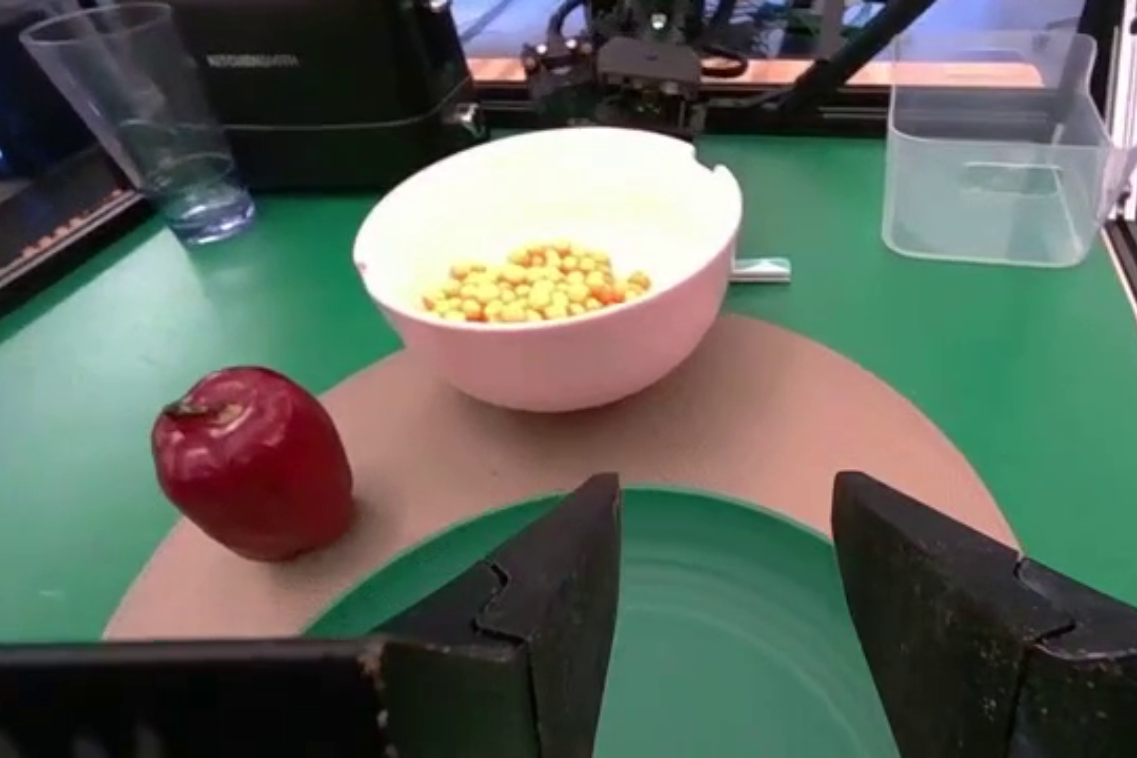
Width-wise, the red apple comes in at 0.085 metres.
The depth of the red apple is 0.255 metres.
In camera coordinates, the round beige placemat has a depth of 0.340 metres.
